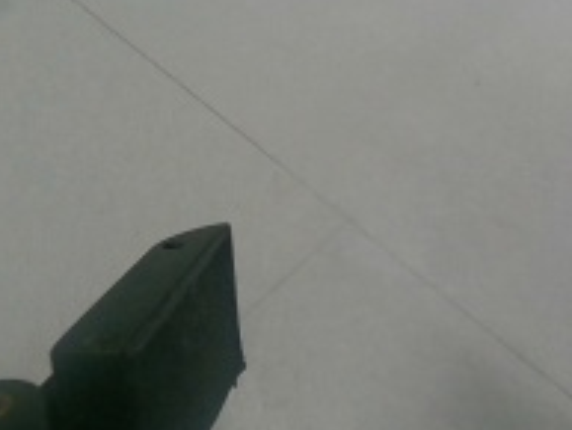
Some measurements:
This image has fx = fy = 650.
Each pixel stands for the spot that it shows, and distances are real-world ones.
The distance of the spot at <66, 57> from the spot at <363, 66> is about 9.7 cm.
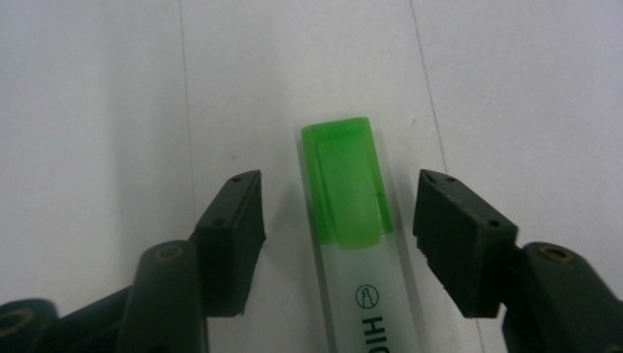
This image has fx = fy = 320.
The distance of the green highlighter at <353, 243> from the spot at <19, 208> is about 11.8 cm.
